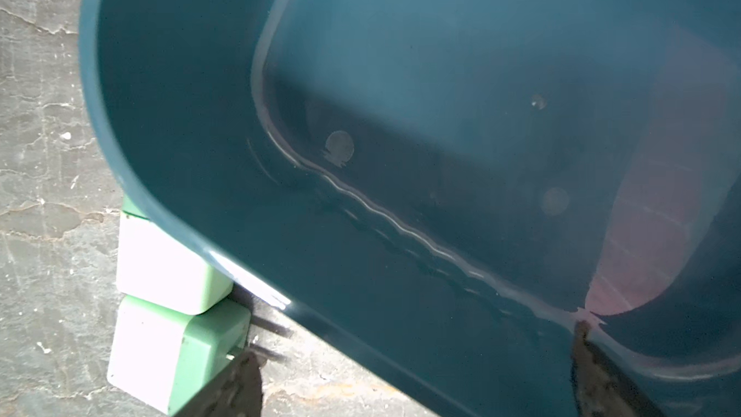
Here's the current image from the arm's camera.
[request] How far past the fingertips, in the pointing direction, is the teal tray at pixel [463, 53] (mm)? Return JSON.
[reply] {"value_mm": 88}
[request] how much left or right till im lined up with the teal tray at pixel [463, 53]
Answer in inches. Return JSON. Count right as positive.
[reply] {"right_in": 0.7}
